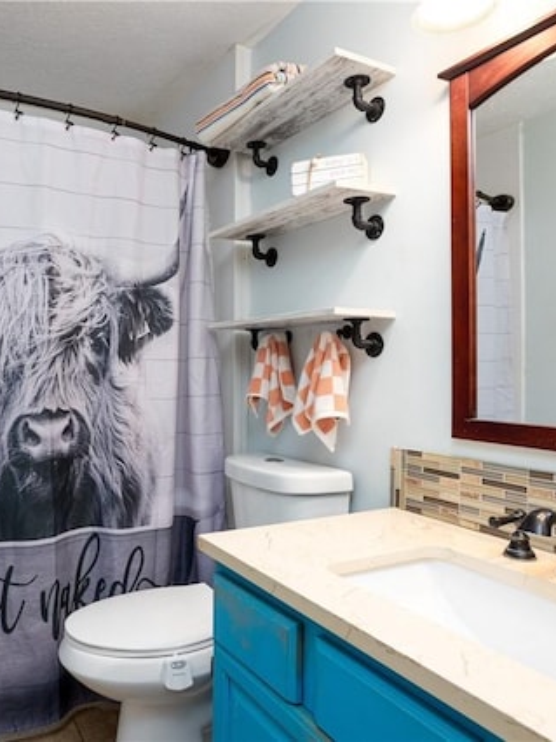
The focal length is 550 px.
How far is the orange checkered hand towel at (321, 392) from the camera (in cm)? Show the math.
Edges: (336, 334), (315, 436)
Real span ≈ 28.2 cm
Span in pixels = √((336 − 315)² + (436 − 334)²) = 104 px
Distance from the camera = focal length × real span / span in pixels = 550 × 28.2 / 104 = 149.1 cm
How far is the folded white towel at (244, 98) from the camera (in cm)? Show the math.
Edges: (199, 140), (294, 62)
Real span ≈ 36.2 cm
Span in pixels = √((294 − 199)² + (140 − 62)²) = 123 px
Distance from the camera = focal length × real span / span in pixels = 550 × 36.2 / 123 = 161.9 cm
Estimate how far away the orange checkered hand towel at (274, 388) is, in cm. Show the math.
Edges: (285, 334), (266, 430)
Real span ≈ 30.7 cm
Span in pixels = √((285 − 266)² + (430 − 334)²) = 98 px
Distance from the camera = focal length × real span / span in pixels = 550 × 30.7 / 98 = 172.3 cm
